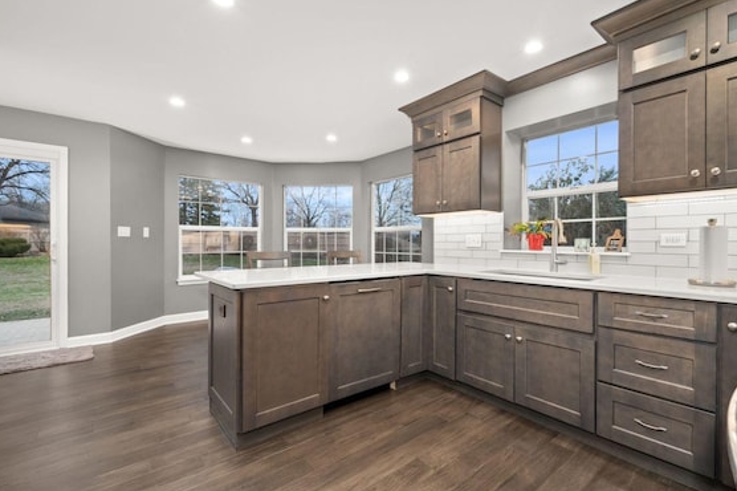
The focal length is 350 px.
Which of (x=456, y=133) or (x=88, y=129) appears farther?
(x=88, y=129)

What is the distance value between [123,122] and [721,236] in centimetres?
541

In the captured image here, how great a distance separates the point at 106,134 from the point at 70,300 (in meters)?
1.91

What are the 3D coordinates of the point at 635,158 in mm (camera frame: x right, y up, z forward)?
(1627, 526, 2022)

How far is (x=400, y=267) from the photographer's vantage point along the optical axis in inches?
124

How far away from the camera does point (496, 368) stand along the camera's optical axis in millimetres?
2333

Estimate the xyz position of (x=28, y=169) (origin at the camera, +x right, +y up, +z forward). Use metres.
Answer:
(-3.57, 0.80, 3.89)

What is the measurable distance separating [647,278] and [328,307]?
6.76 ft

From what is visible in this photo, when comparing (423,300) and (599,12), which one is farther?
(423,300)

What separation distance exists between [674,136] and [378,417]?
246cm

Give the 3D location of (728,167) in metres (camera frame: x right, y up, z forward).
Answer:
(1.86, 0.40, 1.69)

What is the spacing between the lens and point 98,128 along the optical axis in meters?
4.17

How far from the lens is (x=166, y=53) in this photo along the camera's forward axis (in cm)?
264

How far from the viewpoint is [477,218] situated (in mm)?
3319

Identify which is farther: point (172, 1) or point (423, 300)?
point (423, 300)

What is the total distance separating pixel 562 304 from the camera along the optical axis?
200 centimetres

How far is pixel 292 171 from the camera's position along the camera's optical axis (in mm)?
6008

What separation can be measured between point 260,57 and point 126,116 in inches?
86.7

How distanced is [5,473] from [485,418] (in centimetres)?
260

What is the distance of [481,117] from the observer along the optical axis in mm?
2929

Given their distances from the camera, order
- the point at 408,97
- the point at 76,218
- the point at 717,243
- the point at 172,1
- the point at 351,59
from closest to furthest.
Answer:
the point at 717,243 → the point at 172,1 → the point at 351,59 → the point at 408,97 → the point at 76,218

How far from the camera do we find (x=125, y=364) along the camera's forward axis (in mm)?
3413

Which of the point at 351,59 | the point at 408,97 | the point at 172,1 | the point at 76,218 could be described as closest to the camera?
the point at 172,1
